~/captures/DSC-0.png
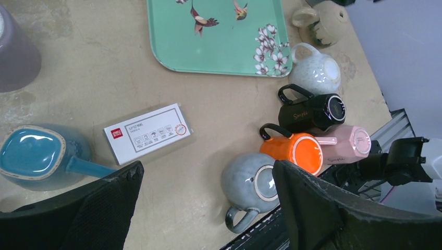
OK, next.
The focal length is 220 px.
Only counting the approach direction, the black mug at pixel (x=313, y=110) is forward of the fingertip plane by 21.6 cm.
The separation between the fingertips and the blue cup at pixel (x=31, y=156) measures 18.2 cm.
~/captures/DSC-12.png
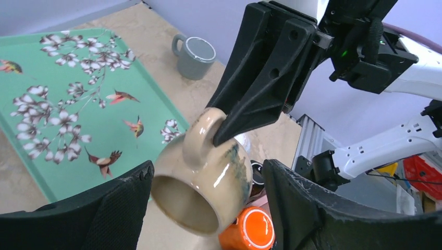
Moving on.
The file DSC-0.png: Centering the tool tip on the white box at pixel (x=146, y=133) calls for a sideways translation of 10.5 cm left.
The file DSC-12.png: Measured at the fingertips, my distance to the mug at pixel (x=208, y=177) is 4.3 cm.
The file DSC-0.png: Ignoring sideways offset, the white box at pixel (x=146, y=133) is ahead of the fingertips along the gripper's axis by 13.0 cm.
